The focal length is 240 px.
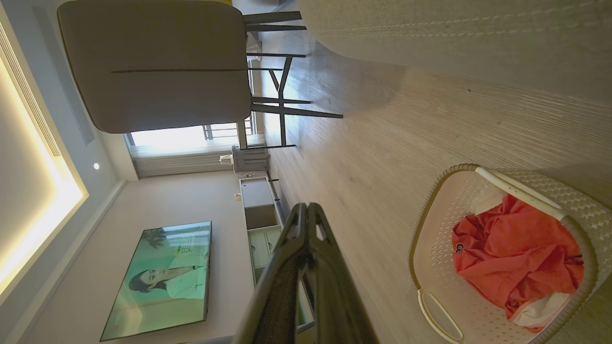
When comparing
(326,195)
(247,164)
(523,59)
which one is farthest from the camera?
(247,164)

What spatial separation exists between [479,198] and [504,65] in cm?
31.3

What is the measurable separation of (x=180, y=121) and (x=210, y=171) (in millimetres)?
3252

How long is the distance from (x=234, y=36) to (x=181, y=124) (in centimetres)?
37.3

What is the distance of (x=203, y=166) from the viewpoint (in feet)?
12.560

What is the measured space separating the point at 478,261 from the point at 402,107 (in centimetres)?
45.0

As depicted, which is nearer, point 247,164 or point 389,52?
point 389,52

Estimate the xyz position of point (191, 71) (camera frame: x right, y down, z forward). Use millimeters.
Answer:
(-388, -338, 794)

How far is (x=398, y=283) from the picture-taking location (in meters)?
0.813

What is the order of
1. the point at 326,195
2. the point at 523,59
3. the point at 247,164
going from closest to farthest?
the point at 523,59 < the point at 326,195 < the point at 247,164

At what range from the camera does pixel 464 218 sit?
43.1cm

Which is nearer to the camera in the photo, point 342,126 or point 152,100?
point 152,100

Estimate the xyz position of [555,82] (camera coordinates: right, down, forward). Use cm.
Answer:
(16.8, -5.9, 14.8)

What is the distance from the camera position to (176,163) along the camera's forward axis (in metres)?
3.704

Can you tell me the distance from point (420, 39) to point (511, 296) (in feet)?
1.373

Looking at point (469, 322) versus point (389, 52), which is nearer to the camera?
point (389, 52)

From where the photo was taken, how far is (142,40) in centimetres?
70.3

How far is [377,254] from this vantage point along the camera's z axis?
3.078 feet

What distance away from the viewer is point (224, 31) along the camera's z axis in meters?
0.810

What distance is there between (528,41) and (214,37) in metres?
0.888

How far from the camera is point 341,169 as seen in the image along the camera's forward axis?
46.66 inches

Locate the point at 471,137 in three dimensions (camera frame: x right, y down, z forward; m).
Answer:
(0.351, -0.070, 0.485)

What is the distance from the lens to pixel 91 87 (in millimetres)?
694
